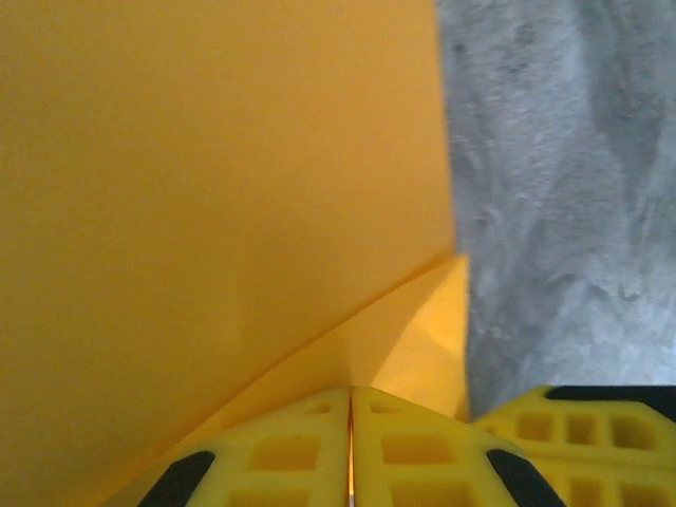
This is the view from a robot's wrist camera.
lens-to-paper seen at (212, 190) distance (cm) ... 6.7
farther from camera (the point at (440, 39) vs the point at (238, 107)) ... point at (440, 39)
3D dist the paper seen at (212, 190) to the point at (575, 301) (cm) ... 16.2
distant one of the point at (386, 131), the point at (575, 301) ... point at (575, 301)
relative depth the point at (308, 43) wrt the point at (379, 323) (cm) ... -2.4
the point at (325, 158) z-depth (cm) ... 7.9
